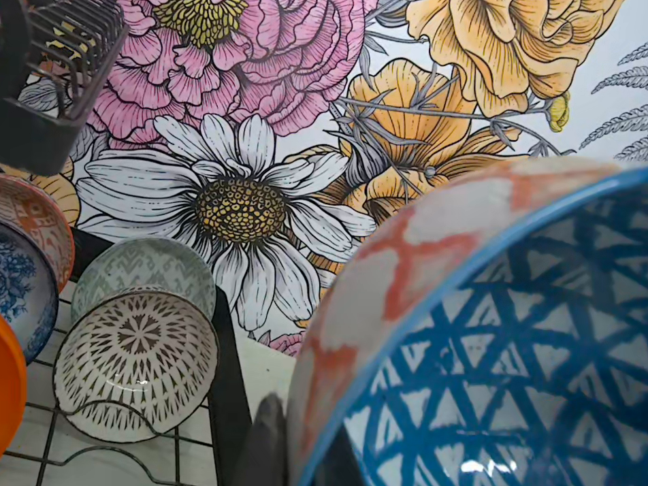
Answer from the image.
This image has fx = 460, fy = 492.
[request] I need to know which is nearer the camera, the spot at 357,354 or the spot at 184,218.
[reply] Looks like the spot at 357,354.
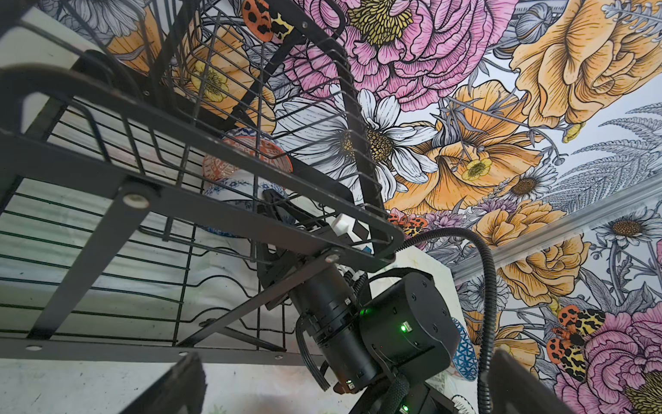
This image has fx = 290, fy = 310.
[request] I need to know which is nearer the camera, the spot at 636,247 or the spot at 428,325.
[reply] Looks like the spot at 428,325.
